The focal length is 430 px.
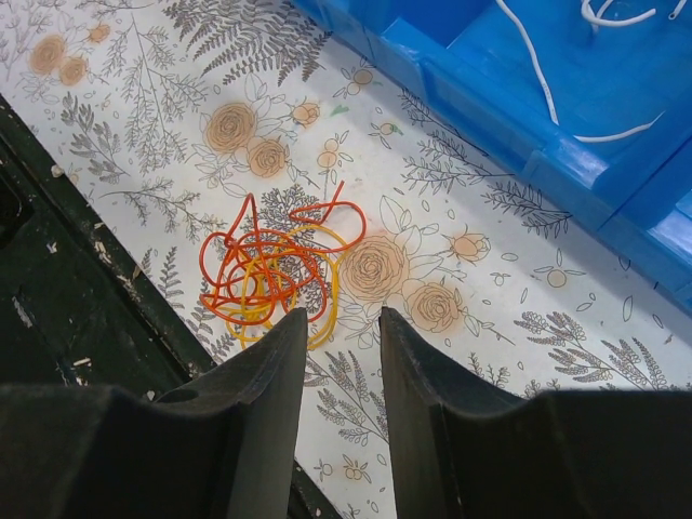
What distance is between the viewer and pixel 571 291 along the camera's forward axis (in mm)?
215

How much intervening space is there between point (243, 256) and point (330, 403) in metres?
0.106

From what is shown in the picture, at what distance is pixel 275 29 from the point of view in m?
0.306

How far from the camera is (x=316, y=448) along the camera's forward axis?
233 mm

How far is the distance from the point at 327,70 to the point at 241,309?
0.553 feet

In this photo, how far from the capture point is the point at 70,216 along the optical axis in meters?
0.329

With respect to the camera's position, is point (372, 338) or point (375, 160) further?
point (375, 160)

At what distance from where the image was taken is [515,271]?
0.225 metres

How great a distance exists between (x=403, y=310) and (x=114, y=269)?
0.213 metres

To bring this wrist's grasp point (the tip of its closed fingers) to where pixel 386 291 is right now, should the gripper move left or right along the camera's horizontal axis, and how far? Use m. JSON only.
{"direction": "right", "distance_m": 0.024}

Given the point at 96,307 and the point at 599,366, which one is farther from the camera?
the point at 96,307

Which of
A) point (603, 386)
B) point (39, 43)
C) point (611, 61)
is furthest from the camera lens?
point (39, 43)

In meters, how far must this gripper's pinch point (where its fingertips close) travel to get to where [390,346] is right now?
0.039

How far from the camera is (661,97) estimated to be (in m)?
0.221

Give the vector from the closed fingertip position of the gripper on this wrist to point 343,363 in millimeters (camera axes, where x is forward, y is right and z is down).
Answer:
(90, 0, 37)

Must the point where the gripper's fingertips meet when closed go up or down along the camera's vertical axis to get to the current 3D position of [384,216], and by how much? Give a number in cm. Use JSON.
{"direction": "up", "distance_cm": 4.7}

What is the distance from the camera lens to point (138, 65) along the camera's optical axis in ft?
1.103

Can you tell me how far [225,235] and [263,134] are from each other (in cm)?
7.4

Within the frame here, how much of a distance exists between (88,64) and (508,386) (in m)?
0.403

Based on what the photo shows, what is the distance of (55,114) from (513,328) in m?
0.388

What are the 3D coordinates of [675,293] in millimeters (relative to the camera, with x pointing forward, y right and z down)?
(179, 140, 12)

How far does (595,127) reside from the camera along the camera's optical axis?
0.745 feet

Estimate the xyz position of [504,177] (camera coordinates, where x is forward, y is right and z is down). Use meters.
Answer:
(0.237, 0.089, -0.048)

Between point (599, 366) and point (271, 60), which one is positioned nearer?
point (599, 366)

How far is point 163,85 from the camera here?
0.324 m

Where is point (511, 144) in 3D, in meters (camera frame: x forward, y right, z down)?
(0.197, 0.077, -0.056)

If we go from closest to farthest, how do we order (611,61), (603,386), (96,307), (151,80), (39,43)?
(603,386) < (611,61) < (96,307) < (151,80) < (39,43)
